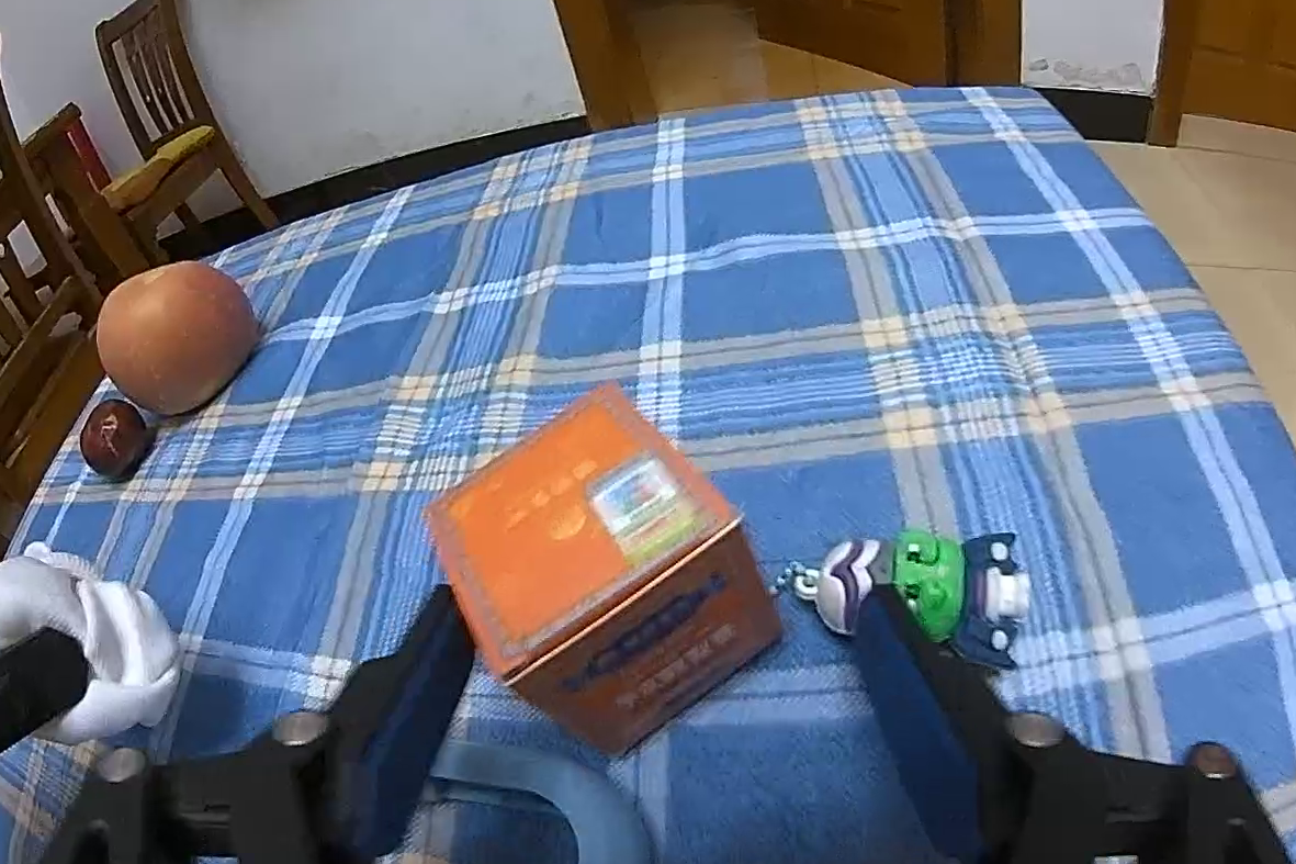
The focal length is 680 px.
Check whether the width of the orange box @ [606, 582] is under 7.9 cm. True or false?
True
How much distance separates the camera from the orange box @ [606, 582]?
9.9 cm
Looking at this photo, what's the depth of the small keychain @ [966, 592]?
12.2 cm
